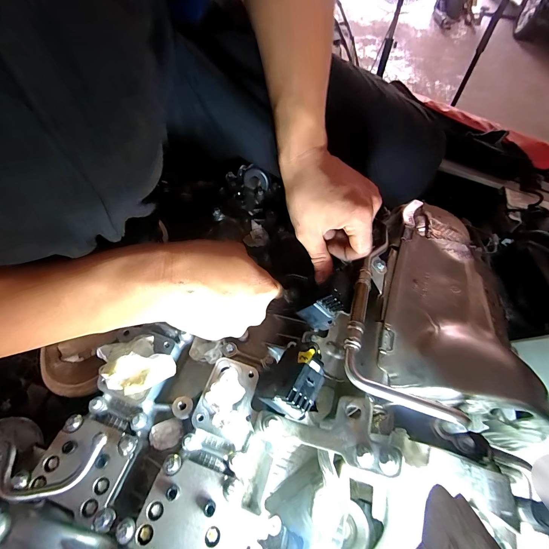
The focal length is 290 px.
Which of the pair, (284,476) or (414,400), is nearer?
(414,400)

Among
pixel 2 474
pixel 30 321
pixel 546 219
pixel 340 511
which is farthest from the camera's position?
pixel 546 219

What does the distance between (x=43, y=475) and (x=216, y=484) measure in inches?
5.55

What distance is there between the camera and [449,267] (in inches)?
12.93

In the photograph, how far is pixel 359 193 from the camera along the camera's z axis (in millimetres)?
259

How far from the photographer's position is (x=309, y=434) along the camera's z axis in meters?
0.242

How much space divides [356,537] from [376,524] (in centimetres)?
2.3

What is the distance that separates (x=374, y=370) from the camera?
0.263 metres

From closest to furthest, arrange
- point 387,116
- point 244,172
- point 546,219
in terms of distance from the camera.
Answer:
point 387,116 < point 244,172 < point 546,219

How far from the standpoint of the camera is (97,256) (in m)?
0.175

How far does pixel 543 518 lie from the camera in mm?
193

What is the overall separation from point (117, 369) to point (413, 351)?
27.5 cm

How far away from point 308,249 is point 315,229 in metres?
0.023

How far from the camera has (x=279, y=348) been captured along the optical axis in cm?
31.7

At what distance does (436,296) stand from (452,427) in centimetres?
12.8

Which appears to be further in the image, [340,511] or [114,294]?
[340,511]

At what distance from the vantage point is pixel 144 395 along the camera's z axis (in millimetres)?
271

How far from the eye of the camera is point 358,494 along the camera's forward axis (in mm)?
278

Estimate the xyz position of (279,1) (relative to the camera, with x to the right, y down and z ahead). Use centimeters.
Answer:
(0.4, -20.4, 21.5)

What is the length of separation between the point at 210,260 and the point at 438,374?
214 millimetres

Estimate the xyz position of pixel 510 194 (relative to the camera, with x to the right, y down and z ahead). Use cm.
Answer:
(47.3, -16.0, 57.6)

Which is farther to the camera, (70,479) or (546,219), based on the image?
(546,219)

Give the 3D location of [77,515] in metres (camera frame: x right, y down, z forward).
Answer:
(-0.151, 0.184, 0.220)
